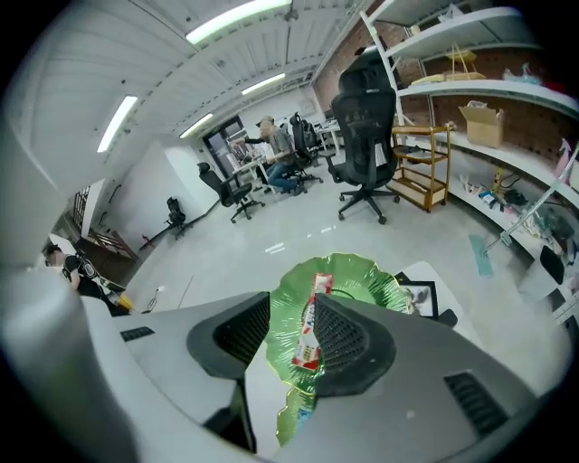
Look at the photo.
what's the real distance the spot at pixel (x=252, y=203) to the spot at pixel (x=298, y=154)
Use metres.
1.214
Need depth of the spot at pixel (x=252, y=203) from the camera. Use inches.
98.7
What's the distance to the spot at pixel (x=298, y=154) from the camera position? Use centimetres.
200.6
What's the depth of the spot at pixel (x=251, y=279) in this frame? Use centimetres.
119.2
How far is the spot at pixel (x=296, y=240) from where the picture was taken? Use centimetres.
137.9
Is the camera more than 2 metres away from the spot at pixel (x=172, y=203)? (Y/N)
Y
